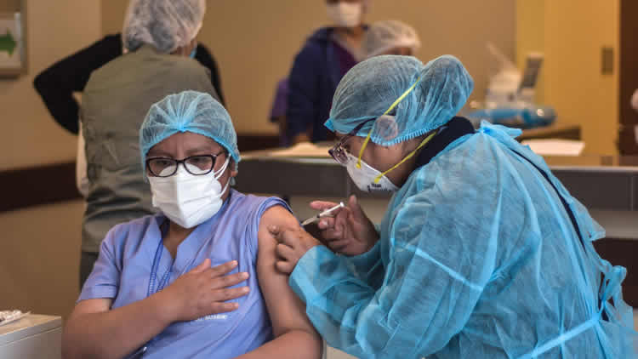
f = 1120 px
what's the real distance the white n95 mask near (188,196) to the black eyeglasses near (187,162)
Answer: 0.06m
narrower than 0.2m, the white n95 mask near (188,196)? (Y/N)
Answer: Y
How long is the black eyeglasses near (187,162), measured along its longest visible side?
Answer: 0.14m
